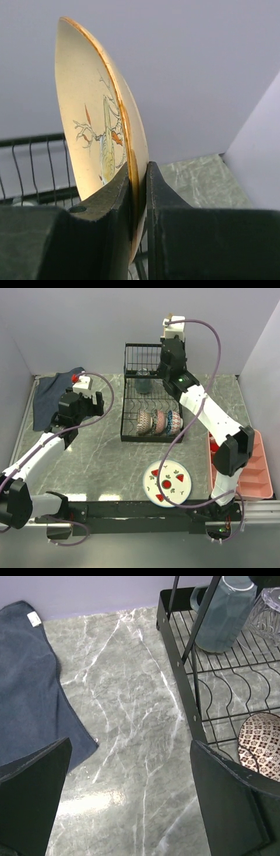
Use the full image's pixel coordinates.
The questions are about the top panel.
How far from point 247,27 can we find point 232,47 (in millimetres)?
40

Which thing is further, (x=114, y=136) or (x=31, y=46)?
(x=31, y=46)

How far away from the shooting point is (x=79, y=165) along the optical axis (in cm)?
22.7

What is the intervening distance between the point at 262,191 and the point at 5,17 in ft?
2.16

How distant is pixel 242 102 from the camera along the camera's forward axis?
0.56m

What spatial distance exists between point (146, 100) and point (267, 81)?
299 mm

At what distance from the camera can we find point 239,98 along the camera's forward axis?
0.54m

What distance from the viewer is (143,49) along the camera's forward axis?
36.7cm

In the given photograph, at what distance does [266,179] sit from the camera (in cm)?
58.7

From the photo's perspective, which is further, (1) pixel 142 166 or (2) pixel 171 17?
(2) pixel 171 17

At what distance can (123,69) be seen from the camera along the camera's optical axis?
0.38 meters

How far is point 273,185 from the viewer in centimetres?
56.7

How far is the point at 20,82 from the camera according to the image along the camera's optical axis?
1.135 feet

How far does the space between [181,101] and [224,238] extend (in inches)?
18.51

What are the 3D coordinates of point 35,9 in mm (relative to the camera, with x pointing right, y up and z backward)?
(-128, 159, -281)

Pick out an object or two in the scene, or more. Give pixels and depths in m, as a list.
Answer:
- large peach plate [97, 116]: 0.194 m

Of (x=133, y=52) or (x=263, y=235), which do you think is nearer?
(x=263, y=235)

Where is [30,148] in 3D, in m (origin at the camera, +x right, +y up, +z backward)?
(-0.207, -0.016, -0.441)
